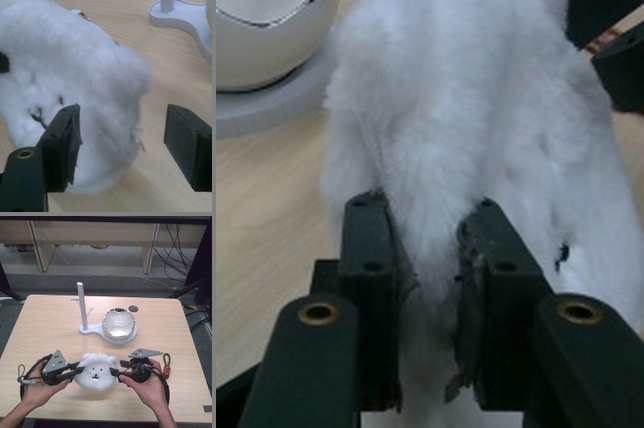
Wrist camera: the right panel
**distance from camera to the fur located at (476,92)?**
11.6 centimeters, roughly.

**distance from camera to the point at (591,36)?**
20.5 centimeters, roughly.

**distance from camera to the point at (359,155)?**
12.3 centimeters, roughly.

